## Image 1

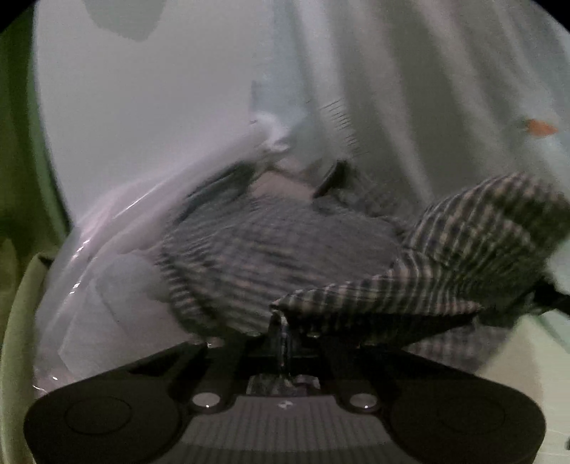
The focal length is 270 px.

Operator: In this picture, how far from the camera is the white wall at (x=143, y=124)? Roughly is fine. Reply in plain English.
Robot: The range from the camera to the white wall at (x=143, y=124) is 0.33 meters.
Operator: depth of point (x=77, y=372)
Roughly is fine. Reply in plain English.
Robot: From the viewpoint of this photo, point (x=77, y=372) is 0.18 meters away.
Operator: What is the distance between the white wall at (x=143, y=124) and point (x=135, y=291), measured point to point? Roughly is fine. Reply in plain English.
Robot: The white wall at (x=143, y=124) and point (x=135, y=291) sit about 0.26 meters from each other.
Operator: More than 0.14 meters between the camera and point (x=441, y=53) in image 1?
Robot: yes
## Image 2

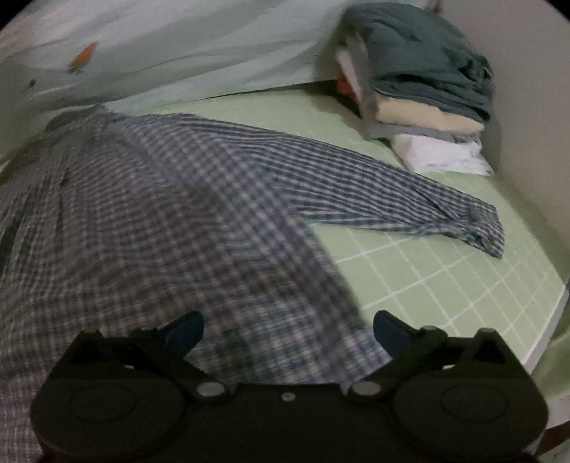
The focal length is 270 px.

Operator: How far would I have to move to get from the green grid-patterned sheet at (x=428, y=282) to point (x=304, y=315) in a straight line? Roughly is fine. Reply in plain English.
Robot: distance from the green grid-patterned sheet at (x=428, y=282) to point (x=304, y=315) is roughly 0.12 meters
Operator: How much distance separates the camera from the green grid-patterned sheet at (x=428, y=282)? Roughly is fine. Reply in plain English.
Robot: The depth at the green grid-patterned sheet at (x=428, y=282) is 0.21 meters.
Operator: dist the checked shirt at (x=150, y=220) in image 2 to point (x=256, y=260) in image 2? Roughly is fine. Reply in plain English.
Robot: The checked shirt at (x=150, y=220) in image 2 and point (x=256, y=260) in image 2 are 0.11 meters apart.
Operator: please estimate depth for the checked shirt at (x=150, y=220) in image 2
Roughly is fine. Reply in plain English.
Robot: The camera's distance to the checked shirt at (x=150, y=220) in image 2 comes out to 0.22 meters.
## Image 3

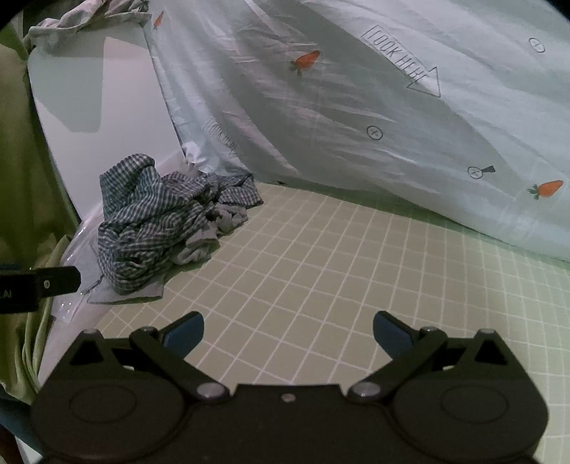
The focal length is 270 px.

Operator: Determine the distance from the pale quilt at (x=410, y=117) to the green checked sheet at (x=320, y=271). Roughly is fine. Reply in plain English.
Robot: The straight-line distance between the pale quilt at (x=410, y=117) and the green checked sheet at (x=320, y=271) is 0.29 meters.
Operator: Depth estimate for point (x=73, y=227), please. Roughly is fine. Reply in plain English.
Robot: The picture puts point (x=73, y=227) at a depth of 0.50 meters.
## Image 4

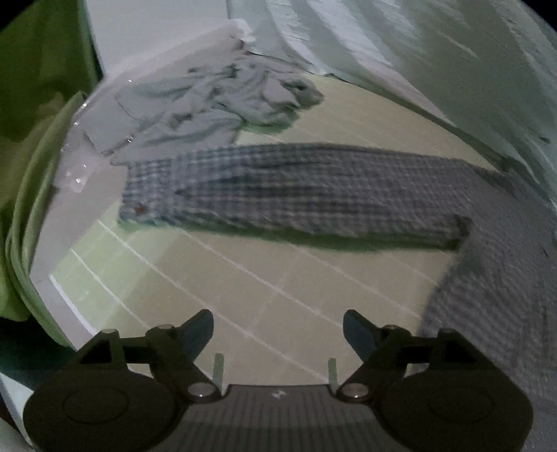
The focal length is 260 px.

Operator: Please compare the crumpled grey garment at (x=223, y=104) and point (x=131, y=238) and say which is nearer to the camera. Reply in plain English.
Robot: In the comparison between the crumpled grey garment at (x=223, y=104) and point (x=131, y=238), the closer to the camera is point (x=131, y=238).
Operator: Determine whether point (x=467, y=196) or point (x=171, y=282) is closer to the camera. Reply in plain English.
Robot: In the comparison between point (x=467, y=196) and point (x=171, y=282), the closer to the camera is point (x=171, y=282).
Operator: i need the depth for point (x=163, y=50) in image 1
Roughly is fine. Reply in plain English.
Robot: From the lens, point (x=163, y=50) in image 1 is about 0.30 meters away.
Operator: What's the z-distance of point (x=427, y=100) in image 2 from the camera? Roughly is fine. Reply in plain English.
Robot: Point (x=427, y=100) in image 2 lies at roughly 0.31 meters from the camera.
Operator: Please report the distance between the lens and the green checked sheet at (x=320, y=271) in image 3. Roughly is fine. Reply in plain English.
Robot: The depth of the green checked sheet at (x=320, y=271) in image 3 is 0.40 meters.
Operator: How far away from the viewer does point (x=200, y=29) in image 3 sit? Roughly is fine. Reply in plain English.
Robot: By my estimate, point (x=200, y=29) in image 3 is 0.44 meters from the camera.
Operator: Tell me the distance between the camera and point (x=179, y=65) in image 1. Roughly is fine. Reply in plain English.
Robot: Point (x=179, y=65) in image 1 sits 0.35 meters from the camera.
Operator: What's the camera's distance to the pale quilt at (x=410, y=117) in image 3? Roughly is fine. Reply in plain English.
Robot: By my estimate, the pale quilt at (x=410, y=117) in image 3 is 0.36 meters from the camera.
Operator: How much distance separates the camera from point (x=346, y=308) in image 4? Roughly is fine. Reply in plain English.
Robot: In camera coordinates, point (x=346, y=308) in image 4 has a depth of 0.22 meters.
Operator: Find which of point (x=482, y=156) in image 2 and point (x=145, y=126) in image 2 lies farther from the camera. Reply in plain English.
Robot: Between point (x=482, y=156) in image 2 and point (x=145, y=126) in image 2, the object deeper in the scene is point (x=482, y=156) in image 2.
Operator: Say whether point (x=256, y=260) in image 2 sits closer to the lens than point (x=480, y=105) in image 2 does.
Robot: yes
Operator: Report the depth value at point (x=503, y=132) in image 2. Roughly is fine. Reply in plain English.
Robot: The z-distance from the camera to point (x=503, y=132) in image 2 is 0.36 meters.
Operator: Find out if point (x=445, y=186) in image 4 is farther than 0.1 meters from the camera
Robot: yes
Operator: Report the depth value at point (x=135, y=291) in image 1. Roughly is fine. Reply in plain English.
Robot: From where the picture was taken, point (x=135, y=291) in image 1 is about 0.25 meters away.
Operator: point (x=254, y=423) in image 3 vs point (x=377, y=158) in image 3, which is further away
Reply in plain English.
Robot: For point (x=254, y=423) in image 3 versus point (x=377, y=158) in image 3, the deeper object is point (x=377, y=158) in image 3.
